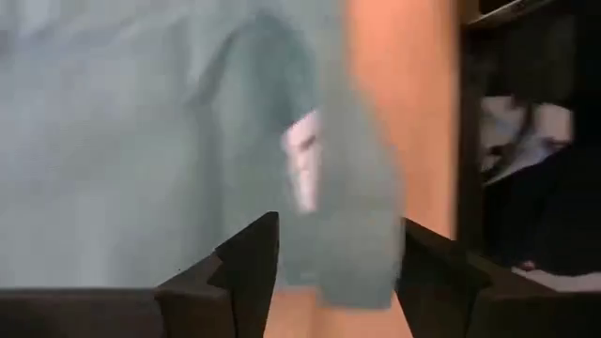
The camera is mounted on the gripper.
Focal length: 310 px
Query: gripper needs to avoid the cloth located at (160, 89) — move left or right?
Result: right
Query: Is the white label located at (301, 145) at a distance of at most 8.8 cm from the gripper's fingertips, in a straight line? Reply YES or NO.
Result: YES
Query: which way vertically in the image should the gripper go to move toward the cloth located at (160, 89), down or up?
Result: up
